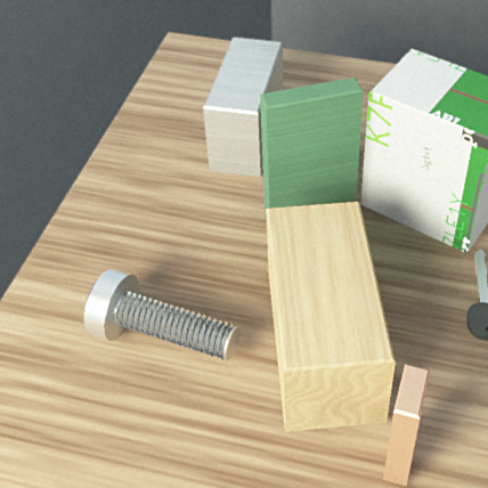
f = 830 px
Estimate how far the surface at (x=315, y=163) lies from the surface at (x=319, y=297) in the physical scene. ~0.08 m
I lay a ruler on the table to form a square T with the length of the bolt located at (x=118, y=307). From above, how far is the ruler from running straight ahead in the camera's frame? ~23°
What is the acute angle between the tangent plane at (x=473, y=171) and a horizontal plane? ~90°
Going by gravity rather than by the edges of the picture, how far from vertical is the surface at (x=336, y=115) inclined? ~0°
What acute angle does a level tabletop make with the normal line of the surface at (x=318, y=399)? ~0°
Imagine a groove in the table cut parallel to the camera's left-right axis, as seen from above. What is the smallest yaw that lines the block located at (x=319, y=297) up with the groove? ~87°
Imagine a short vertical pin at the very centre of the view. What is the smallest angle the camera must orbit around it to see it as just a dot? ~42°
